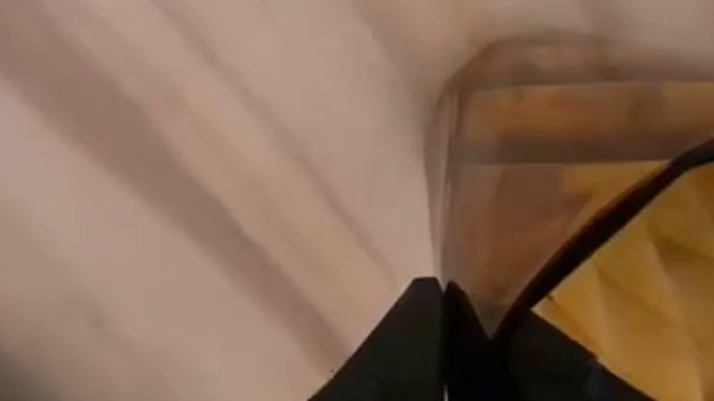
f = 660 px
* **more distant: the point at <322, 395> or the point at <188, 35>:** the point at <188, 35>
* **line length the point at <271, 249> to the point at <188, 35>:** 71 millimeters
* **the point at <271, 249> range from camera:** 212 millimeters
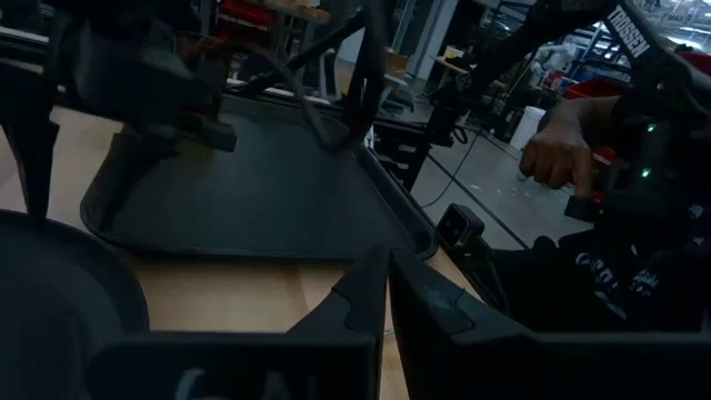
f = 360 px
* **more distant: the point at <271, 91> or the point at <227, 239>:** the point at <271, 91>
* **line length the point at <271, 91> to the point at <62, 230>:** 578 millimeters
* **the point at <103, 293> range from camera:** 232 millimeters
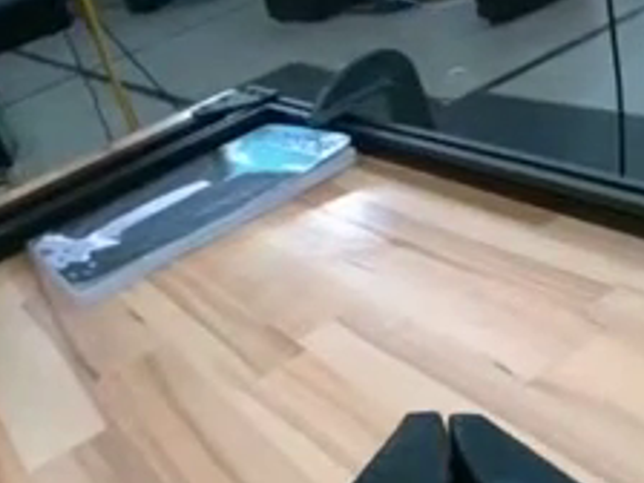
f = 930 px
* **more distant: the point at <553, 133> or the point at <87, 251>:** the point at <553, 133>
* **line length the point at <363, 392> to the point at <553, 133>:** 2641 millimeters
* **the point at <168, 291> range from camera:** 577 millimeters
